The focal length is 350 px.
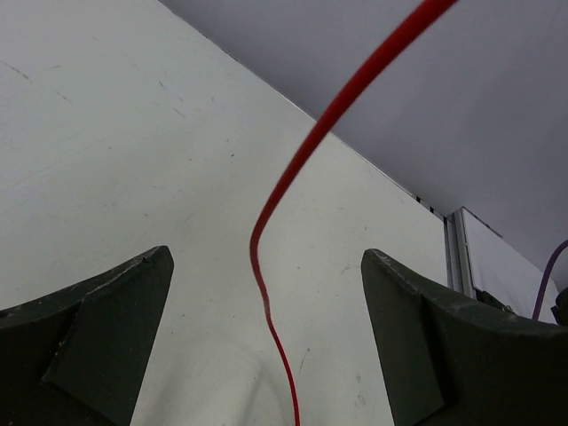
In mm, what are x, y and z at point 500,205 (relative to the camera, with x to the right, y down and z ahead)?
(374, -18, 577)

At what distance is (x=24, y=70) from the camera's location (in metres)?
0.28

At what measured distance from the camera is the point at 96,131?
0.936 feet

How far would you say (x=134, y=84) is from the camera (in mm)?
347

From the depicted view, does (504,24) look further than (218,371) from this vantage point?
Yes

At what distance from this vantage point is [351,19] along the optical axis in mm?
491

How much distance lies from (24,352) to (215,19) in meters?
0.58

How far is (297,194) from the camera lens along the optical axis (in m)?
0.38

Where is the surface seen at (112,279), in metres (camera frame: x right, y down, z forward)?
(-0.050, 0.019, 0.105)

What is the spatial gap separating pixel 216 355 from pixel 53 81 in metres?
0.26

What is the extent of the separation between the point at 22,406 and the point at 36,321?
16mm

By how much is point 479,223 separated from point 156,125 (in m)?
0.55

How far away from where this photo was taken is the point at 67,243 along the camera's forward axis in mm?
218

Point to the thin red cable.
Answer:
(293, 169)

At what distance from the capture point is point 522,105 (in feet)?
1.59

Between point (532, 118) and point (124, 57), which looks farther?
point (532, 118)

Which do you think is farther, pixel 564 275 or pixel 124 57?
pixel 564 275

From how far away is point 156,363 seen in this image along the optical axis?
0.20 meters
